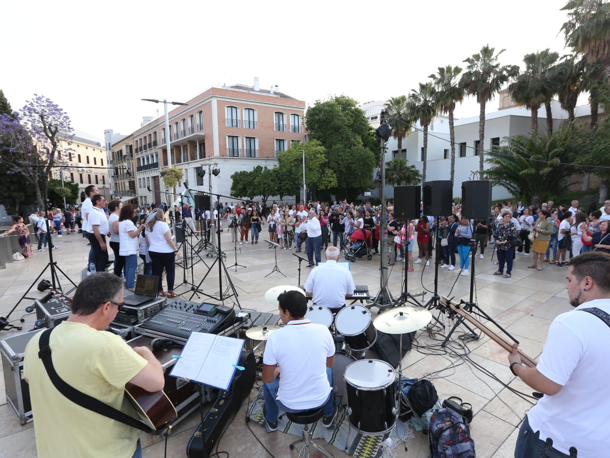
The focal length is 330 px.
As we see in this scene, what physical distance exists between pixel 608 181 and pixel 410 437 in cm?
2362

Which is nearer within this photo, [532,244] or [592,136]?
[532,244]

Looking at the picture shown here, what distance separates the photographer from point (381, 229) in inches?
219

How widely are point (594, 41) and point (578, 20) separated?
167 cm

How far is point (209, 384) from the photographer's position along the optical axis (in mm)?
2322

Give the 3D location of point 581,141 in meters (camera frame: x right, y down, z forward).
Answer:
(15.28, -4.82, 17.93)

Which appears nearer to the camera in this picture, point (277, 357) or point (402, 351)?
point (277, 357)

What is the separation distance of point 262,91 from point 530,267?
37.5 metres

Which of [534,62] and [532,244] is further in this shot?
[534,62]

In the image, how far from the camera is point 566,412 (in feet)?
5.58

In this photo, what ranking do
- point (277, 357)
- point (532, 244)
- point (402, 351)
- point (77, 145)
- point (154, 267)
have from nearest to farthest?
1. point (277, 357)
2. point (402, 351)
3. point (154, 267)
4. point (532, 244)
5. point (77, 145)

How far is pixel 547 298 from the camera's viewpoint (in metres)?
6.73

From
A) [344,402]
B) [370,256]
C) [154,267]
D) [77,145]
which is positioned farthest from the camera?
[77,145]

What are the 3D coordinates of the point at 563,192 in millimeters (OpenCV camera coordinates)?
(16610, -2341, 20889)

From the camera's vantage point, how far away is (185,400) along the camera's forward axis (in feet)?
11.2

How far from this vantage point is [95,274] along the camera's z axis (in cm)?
192

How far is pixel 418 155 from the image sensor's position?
109 ft

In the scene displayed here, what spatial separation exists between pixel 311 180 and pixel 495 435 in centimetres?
2723

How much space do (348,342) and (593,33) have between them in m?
21.3

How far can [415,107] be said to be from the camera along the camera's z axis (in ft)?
88.7

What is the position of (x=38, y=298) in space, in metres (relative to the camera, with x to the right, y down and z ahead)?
(-5.84, 1.52, 7.52)

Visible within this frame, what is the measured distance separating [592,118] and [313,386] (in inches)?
1068

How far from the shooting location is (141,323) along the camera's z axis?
3993 millimetres
